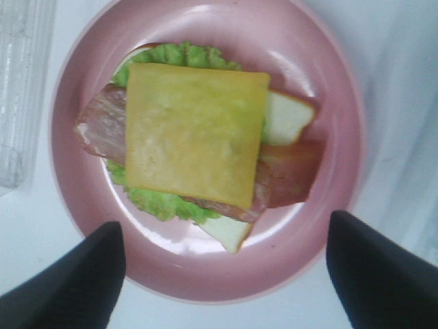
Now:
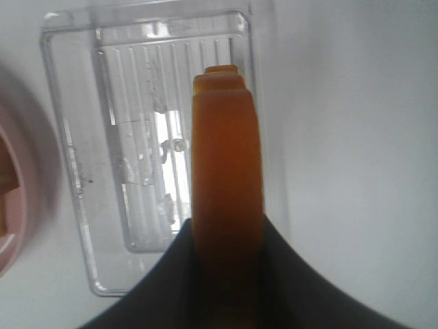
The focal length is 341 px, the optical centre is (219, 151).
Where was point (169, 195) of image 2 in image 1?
out of view
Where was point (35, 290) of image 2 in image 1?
[245, 316]
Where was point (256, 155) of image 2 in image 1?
moved
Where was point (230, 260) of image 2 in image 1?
moved
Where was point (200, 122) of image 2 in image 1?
moved
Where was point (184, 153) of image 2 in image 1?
out of view
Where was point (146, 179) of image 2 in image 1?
out of view
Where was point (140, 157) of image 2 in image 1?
out of view
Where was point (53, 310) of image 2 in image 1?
out of view
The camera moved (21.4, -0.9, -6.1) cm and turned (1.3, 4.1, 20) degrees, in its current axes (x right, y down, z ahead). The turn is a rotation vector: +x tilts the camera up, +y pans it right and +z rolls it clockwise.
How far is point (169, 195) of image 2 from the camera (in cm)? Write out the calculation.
Same point in image 1: out of view, so can't triangulate
Depth ~ 28.2 cm
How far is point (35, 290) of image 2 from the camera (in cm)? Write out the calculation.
Same point in image 1: (245, 316)
Lens distortion: small
With the camera's turn undone = (245, 316) rotated by (-1.3, -4.1, -20) degrees = (277, 309)
Shift in x = 277 - 35 = 242 px
Pixels from centre = 277 - 219 = 58 px
Depth = (focal length * move right - pixels from centre * move ahead) / shift = (341 * 21.4 - 58 * (-6.1)) / 242 = (7297.4 - (-353.8)) / 242 = 7651.2 / 242 = 31.6 cm
